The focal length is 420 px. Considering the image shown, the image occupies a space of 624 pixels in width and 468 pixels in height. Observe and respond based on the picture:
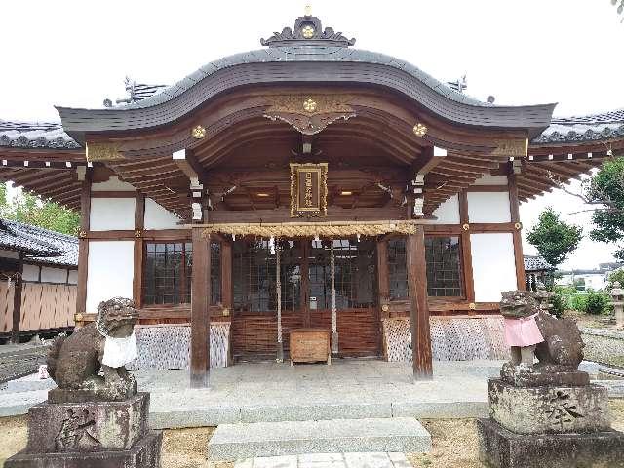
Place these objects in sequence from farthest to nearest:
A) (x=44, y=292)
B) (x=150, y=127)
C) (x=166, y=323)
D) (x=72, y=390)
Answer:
(x=44, y=292) > (x=166, y=323) > (x=150, y=127) > (x=72, y=390)

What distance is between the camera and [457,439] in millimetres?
5188

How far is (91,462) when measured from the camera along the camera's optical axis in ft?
12.7

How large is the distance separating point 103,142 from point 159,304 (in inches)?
168

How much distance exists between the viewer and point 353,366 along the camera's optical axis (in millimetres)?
8664

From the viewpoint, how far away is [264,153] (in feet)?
24.2

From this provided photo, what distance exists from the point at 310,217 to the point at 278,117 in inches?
71.9

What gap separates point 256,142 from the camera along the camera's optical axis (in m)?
7.17

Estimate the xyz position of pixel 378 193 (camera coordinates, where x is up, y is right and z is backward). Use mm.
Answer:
(879, 1451, -9086)

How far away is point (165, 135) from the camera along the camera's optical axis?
624cm

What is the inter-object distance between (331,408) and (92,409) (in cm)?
301

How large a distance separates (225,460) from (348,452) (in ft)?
4.64

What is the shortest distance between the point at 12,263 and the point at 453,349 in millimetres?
17519

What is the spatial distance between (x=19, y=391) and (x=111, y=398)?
473 cm

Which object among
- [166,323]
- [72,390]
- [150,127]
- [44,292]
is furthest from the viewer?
[44,292]

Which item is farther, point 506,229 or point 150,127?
point 506,229

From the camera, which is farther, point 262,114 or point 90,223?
point 90,223

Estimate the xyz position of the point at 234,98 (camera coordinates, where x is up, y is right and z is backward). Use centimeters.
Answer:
(198, -114, -614)

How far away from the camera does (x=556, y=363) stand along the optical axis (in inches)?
171

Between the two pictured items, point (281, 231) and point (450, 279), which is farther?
point (450, 279)

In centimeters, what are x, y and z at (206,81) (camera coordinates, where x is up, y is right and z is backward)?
(220, -153, -603)

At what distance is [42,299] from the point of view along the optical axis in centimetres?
1988

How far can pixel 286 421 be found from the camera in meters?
5.63
